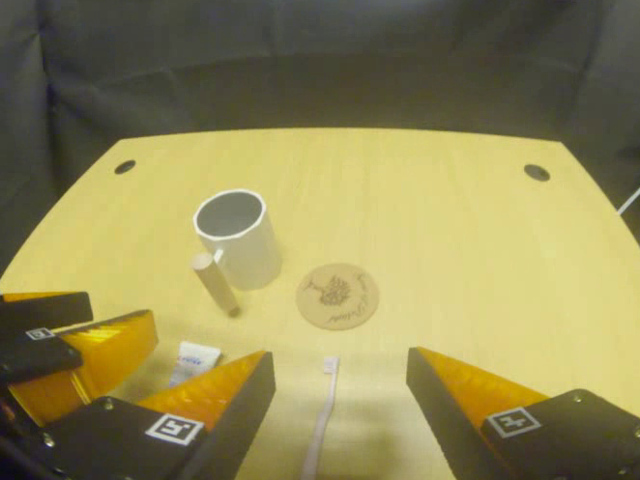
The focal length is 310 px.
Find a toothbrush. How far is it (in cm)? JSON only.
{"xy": [333, 359], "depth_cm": 25.1}
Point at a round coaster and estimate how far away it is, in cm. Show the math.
Pixel: (336, 292)
Opposite edges: (296, 296), (378, 296)
Span in the image = 378 - 296 = 82 px
Physical span ≈ 8.3 cm
Distance = focal length × physical span / span in the image = 310 × 8.3 / 82 = 31.4 cm
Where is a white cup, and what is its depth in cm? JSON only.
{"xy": [229, 216], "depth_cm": 31.7}
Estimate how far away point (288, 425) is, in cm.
20.0
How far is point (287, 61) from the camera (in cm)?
55.1
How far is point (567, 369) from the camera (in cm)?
21.5
